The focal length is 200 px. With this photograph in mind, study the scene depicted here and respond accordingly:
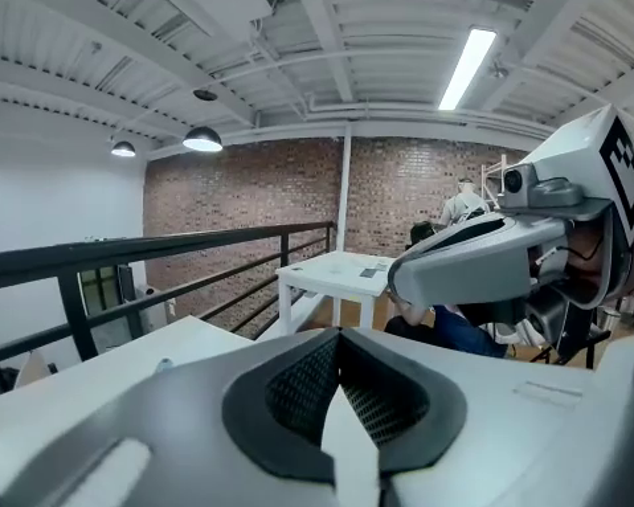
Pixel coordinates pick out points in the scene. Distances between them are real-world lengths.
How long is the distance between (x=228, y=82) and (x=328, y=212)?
261.5 cm

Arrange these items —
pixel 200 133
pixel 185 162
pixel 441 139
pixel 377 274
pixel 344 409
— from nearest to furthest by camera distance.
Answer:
pixel 344 409 < pixel 377 274 < pixel 200 133 < pixel 441 139 < pixel 185 162

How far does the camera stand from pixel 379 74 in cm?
193.4

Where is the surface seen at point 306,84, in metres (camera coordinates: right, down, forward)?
(-0.213, -2.424, 2.310)

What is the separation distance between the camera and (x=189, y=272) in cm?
451.3

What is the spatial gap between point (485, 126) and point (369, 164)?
6.212ft

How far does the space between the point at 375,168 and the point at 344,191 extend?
1.990ft

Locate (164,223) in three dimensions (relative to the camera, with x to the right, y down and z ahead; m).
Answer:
(-4.003, -0.704, 4.630)

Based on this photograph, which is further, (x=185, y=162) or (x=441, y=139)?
(x=185, y=162)

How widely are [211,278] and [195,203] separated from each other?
13.314 feet

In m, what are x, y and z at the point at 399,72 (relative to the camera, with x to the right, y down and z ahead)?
(0.996, -2.297, 1.809)

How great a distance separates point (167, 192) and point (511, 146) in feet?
23.807

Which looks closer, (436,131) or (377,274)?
(377,274)

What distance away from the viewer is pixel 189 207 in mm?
4225

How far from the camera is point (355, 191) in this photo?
301.9 centimetres

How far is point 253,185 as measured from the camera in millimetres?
3577

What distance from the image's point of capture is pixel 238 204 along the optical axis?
12.283ft

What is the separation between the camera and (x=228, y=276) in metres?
1.110

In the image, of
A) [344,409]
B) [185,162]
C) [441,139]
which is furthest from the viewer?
[185,162]

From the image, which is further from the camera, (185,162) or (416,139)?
(185,162)

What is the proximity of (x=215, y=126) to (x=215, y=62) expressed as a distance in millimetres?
2203

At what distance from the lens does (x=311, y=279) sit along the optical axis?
1.061 m

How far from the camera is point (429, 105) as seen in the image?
1888 millimetres
